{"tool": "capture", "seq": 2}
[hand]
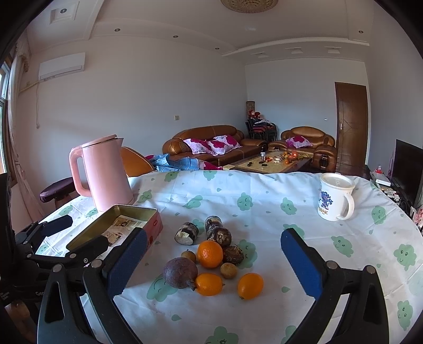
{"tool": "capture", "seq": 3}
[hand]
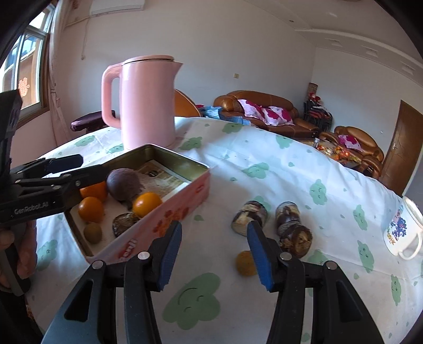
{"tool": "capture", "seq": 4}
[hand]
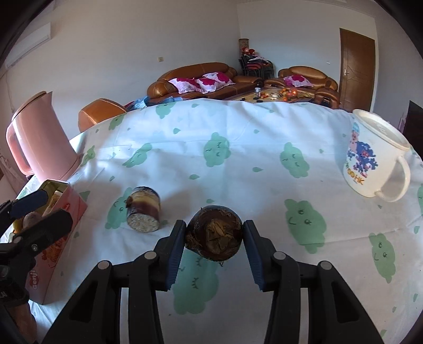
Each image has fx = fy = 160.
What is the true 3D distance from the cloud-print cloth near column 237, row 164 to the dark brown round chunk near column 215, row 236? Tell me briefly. Approximately 0.14 m.
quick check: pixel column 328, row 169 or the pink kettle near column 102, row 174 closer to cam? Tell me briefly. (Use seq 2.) The pink kettle near column 102, row 174 is nearer.
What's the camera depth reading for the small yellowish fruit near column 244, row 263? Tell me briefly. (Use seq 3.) It's roughly 0.15 m from the lens.
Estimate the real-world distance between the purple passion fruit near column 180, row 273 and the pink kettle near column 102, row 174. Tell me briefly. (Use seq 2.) Approximately 0.37 m.
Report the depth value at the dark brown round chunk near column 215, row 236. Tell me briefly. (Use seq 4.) Roughly 0.10 m.
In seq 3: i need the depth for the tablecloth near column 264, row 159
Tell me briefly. I'd estimate 0.35 m.
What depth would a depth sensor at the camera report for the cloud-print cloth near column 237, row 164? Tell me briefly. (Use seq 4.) Around 0.23 m.
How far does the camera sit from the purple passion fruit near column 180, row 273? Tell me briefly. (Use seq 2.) It's about 0.19 m away.
